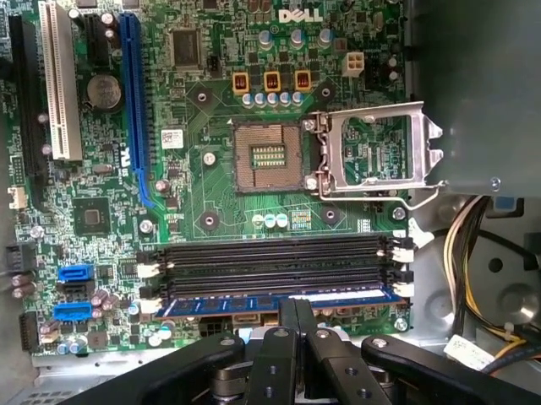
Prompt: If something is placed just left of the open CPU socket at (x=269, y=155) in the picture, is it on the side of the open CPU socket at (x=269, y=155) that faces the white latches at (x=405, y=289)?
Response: no

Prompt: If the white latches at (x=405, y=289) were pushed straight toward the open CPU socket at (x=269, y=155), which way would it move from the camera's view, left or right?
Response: left

